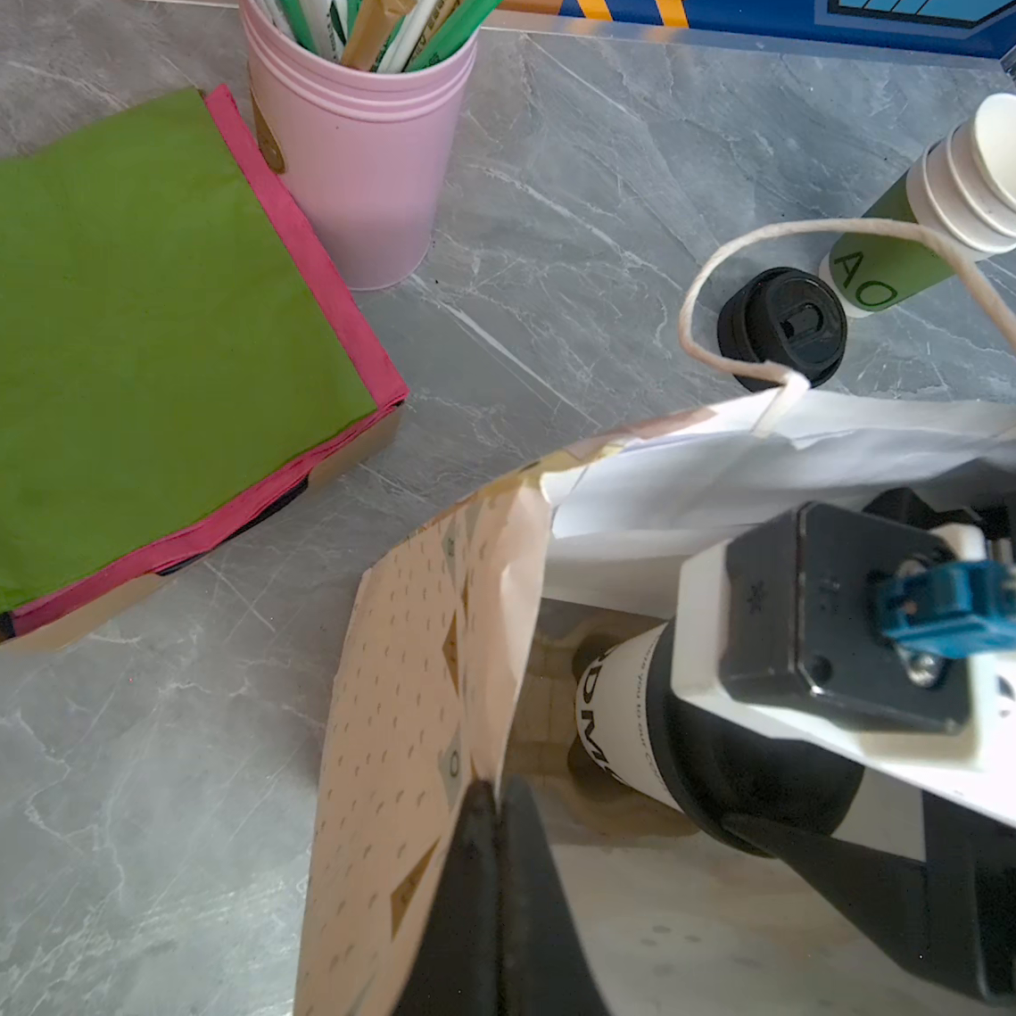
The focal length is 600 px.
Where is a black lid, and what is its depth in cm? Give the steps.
Location: (784, 322)
Endpoints: (727, 301), (845, 339)
Span in the image = sqrt((845 - 727)^2 + (339 - 301)^2) = 124 px
Physical span: about 8.8 cm
Distance from the camera = focal length * physical span / span in the image = 600 * 8.8 / 124 = 42.6 cm
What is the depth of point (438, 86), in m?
0.270
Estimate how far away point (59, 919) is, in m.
0.275
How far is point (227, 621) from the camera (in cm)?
32.4
